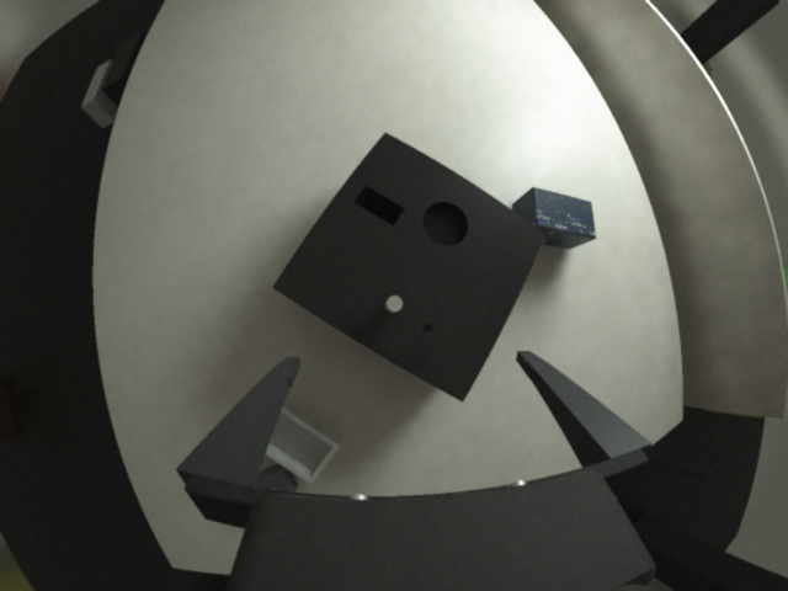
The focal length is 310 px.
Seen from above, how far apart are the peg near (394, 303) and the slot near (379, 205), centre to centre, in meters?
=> 0.080 meters.
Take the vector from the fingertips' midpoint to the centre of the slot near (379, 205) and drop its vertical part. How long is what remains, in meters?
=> 0.112 meters.
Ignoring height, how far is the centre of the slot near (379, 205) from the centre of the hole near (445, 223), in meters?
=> 0.055 meters.
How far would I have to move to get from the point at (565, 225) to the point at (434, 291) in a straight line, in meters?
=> 0.170 meters.
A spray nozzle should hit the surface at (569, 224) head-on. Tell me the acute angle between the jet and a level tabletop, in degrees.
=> 89°.
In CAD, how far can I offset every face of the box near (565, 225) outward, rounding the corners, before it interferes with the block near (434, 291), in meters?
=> 0.016 meters.
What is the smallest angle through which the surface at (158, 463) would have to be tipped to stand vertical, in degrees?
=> 90°.
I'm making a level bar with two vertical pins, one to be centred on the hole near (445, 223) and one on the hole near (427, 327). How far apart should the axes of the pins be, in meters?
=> 0.085 meters.
